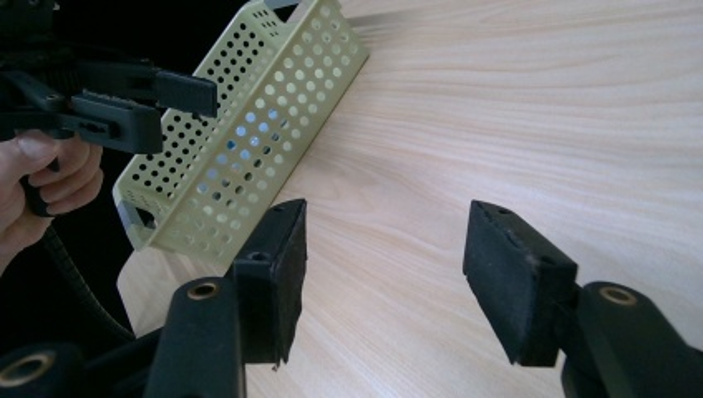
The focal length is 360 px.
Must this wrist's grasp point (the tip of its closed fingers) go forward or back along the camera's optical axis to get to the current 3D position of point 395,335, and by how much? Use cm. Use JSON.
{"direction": "forward", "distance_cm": 10.0}

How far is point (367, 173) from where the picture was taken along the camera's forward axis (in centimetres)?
29.6

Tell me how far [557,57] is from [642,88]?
5.8 cm

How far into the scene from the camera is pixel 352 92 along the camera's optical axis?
0.37 meters

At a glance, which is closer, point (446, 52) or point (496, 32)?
point (496, 32)

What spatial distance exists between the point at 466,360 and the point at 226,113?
44.1 cm

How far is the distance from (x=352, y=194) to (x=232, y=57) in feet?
1.01

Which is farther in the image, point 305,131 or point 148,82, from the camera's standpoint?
point 305,131

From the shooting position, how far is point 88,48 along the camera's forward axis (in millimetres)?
237

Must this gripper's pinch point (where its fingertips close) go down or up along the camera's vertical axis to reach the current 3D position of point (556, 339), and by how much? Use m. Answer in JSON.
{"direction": "down", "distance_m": 0.020}

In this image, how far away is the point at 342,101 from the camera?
1.216ft

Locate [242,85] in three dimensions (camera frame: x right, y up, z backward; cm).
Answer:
(-15.0, 15.7, -49.9)

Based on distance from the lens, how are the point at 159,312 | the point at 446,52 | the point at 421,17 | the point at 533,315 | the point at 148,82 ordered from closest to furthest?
the point at 533,315 → the point at 148,82 → the point at 446,52 → the point at 421,17 → the point at 159,312

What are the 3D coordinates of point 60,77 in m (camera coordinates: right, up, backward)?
(-0.174, 0.073, -0.215)

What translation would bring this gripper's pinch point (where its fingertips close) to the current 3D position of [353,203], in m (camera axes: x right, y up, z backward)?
(-0.006, 0.003, -0.176)

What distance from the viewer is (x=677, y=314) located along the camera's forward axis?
0.468 feet

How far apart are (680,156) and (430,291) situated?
0.452 ft

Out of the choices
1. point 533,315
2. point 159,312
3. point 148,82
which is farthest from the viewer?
point 159,312

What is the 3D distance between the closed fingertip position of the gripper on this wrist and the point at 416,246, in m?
0.13

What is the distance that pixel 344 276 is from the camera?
0.849 ft

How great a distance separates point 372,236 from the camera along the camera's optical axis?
26.1cm

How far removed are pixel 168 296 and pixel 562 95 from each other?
1.379 ft

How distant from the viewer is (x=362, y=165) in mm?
305

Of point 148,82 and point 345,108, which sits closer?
point 148,82

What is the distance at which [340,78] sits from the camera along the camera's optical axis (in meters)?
0.36

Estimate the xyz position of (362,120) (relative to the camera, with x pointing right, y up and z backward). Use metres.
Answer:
(0.011, 0.073, -0.336)

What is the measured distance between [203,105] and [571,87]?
0.768 feet
